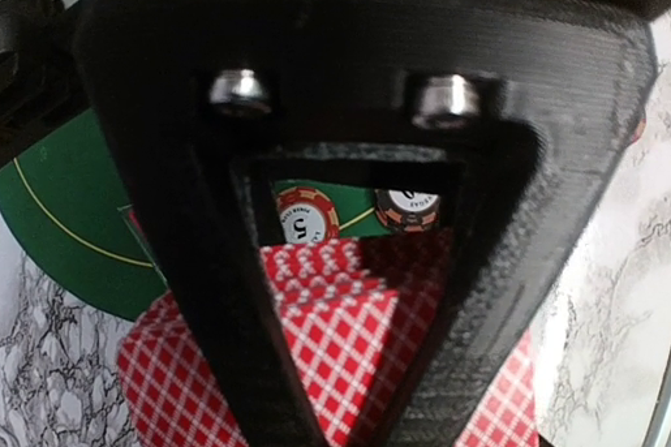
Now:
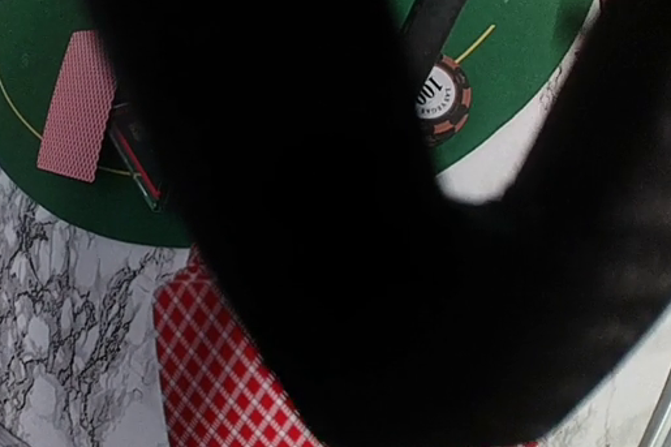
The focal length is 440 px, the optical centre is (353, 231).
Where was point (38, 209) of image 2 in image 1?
[66, 294]
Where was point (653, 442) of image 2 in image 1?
out of view
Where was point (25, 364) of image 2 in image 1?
[58, 434]
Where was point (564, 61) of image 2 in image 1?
hidden
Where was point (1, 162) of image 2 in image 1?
[27, 249]
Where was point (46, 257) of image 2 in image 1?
[76, 338]
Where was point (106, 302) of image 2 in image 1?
hidden
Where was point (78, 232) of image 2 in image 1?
[106, 317]
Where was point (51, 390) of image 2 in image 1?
out of view
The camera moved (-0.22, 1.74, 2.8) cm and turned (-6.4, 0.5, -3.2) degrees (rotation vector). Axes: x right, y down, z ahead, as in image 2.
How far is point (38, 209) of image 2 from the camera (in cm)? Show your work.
Match in image 1: (66, 294)
Lens distortion: too large to triangulate
Depth ≈ 22.5 cm
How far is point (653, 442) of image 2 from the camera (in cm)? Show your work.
Match in image 1: out of view, so can't triangulate
Depth ≈ 19.0 cm
